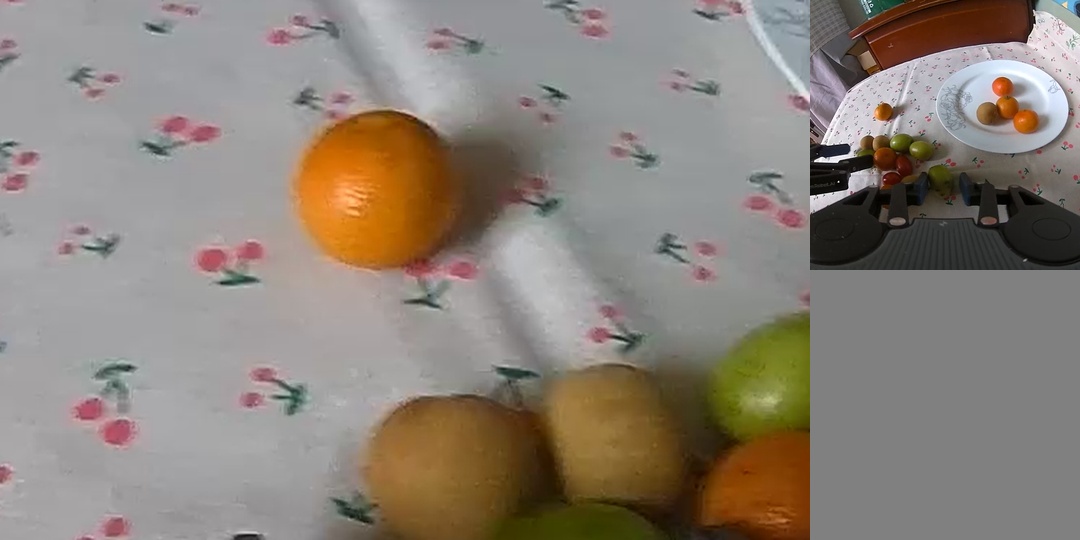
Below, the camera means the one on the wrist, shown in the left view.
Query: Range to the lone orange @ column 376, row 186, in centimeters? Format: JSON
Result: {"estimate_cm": 20.8}
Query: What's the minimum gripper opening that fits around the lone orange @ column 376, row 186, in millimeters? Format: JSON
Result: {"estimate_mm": 34}
